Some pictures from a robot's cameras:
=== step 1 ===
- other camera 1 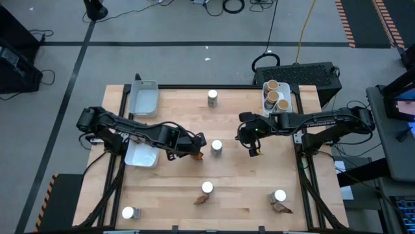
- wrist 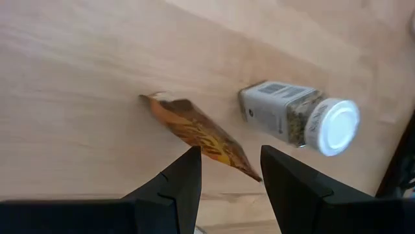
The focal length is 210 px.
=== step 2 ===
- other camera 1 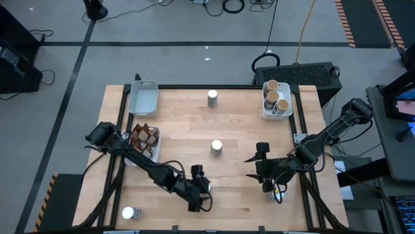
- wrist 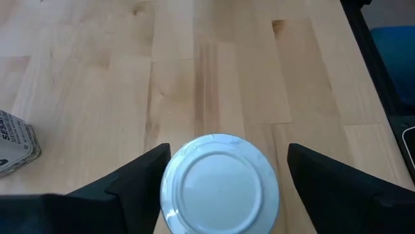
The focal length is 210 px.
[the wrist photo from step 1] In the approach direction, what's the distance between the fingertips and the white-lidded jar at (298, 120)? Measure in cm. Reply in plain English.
It's 6.3 cm.
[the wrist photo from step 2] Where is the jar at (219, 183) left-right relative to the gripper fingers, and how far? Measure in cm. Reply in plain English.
Approximately 0.6 cm to the left.
